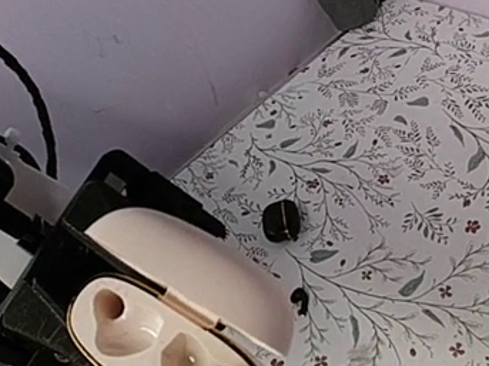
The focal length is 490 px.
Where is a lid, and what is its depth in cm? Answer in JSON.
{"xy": [206, 275], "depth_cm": 9.3}
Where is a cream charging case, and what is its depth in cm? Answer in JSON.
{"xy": [174, 331], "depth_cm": 10.3}
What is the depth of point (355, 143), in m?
0.611
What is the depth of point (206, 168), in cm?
71.2
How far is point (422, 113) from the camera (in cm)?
59.1
